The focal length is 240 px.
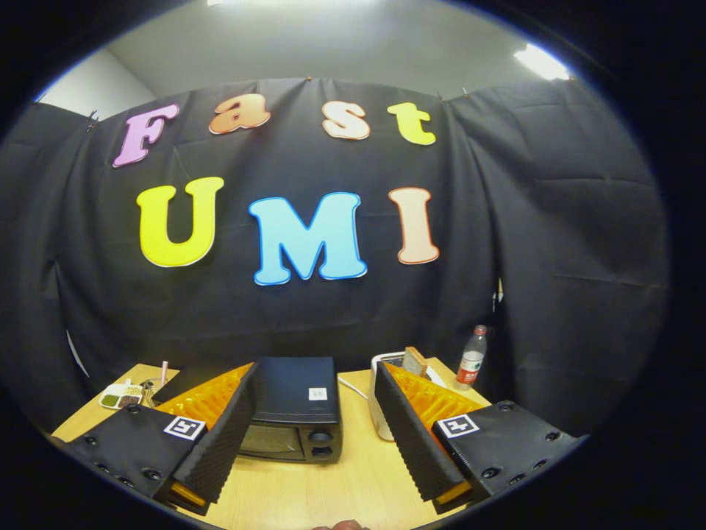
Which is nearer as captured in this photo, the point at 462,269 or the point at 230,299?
the point at 230,299

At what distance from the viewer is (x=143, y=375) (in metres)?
0.459

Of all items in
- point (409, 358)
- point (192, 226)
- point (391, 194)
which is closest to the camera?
point (409, 358)

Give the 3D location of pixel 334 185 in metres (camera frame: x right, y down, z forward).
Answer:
(-0.056, -0.316, 0.775)

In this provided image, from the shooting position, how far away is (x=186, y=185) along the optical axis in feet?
2.057

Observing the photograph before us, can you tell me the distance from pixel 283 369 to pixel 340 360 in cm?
38.6

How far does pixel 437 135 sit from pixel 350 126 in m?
0.431

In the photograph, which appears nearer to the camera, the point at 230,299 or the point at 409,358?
the point at 409,358

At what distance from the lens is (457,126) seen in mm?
890

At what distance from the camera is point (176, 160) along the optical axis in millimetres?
607

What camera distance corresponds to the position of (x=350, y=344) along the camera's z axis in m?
0.796

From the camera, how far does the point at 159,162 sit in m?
0.581

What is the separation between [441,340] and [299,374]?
0.687m

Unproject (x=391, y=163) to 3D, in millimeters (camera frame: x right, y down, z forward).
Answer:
(162, -453, 838)

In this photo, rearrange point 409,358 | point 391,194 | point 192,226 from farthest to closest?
point 391,194 → point 192,226 → point 409,358

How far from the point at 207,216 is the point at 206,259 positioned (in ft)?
0.535

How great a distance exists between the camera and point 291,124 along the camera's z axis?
28.68 inches

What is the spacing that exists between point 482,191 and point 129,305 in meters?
1.525

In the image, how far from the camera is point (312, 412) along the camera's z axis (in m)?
0.305

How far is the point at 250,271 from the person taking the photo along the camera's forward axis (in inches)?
27.61

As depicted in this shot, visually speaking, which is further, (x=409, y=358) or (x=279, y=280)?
(x=279, y=280)

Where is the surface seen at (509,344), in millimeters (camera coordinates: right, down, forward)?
(661, 361, 762)

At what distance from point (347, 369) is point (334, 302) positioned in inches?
11.90
